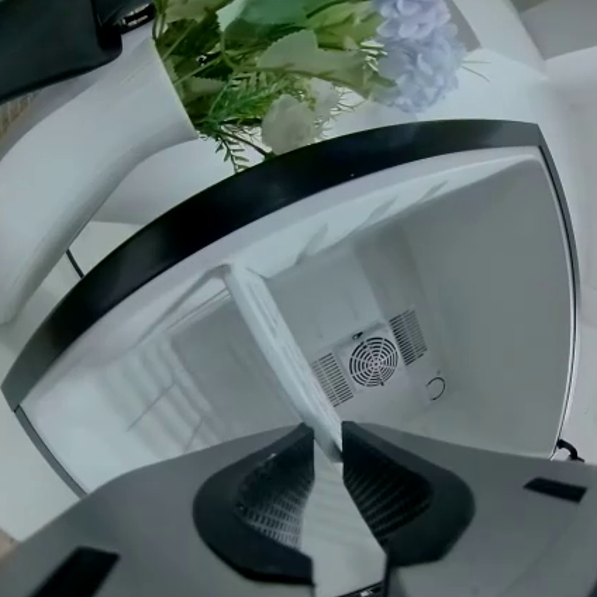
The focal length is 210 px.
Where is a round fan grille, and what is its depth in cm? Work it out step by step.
Pixel: (369, 361)
Endpoints: (354, 381), (392, 343)
Size in pixels = √((392 - 354)² + (381 - 343)²) = 54 px
Actual size ≈ 8.3 cm
Depth = focal length · actual size / size in pixels = 210 · 8.3 / 54 = 32.3 cm
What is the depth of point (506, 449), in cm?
22.6
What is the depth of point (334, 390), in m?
0.315
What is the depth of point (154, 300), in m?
0.067
